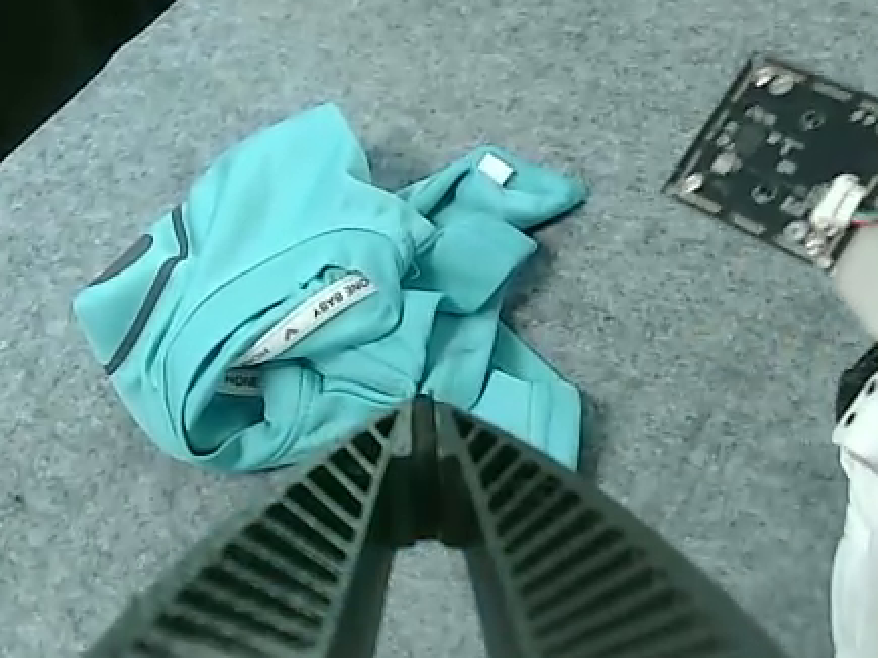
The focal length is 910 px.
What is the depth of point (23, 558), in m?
0.344
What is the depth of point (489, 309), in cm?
34.7
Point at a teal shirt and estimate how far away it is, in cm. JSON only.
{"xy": [253, 309], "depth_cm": 32.6}
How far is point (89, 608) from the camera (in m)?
0.328
